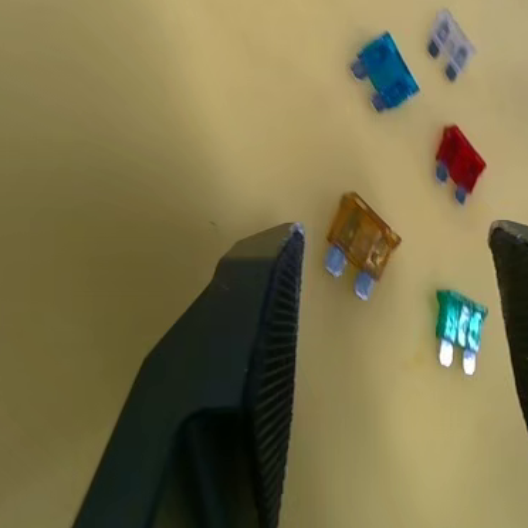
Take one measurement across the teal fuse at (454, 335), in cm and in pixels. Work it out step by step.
True span: about 1.8 cm
Endpoints: (448, 365), (463, 295)
Apparent span = sqrt((463 - 448)^2 + (365 - 295)^2) = 72 px
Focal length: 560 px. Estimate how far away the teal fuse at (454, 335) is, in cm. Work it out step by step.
Distance = focal length * true span / apparent span = 560 * 1.8 / 72 = 14.0 cm
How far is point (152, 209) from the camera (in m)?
0.102
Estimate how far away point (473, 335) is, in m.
0.151
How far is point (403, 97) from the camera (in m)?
0.155
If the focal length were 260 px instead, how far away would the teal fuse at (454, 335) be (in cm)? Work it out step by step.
Distance = focal length * true span / apparent span = 260 * 1.8 / 72 = 6.5 cm
